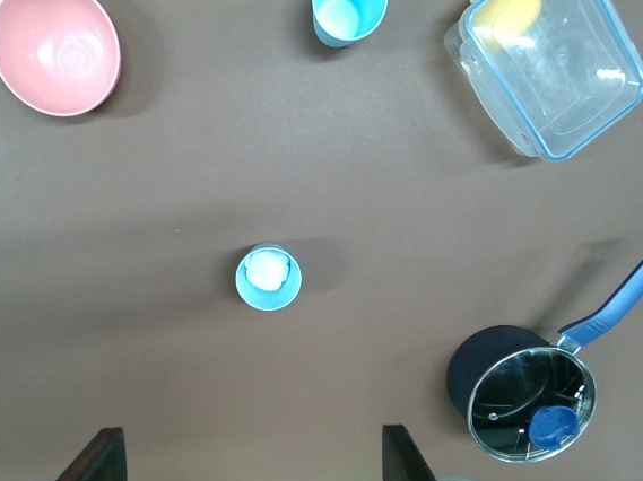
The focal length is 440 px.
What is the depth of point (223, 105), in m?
0.532
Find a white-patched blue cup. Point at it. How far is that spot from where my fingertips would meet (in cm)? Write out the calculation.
Where the fingertips would meet: pixel (255, 431), depth ≈ 16.4 cm
White-patched blue cup: pixel (267, 268), depth ≈ 57.4 cm
Ahead = object depth − fingertip depth = 57.4 − 16.4 = 41.0 cm
Right of the fingertips ≈ -1.1 cm
Down from the fingertips ≈ -6.6 cm
Straight-line distance = √(ahead² + right² + down²) = √(41.0² + (-1.1)² + (-6.6)²) = 41.5 cm
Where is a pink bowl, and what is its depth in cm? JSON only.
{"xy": [53, 47], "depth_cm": 49.7}
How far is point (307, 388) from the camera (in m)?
0.642
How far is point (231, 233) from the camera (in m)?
0.575
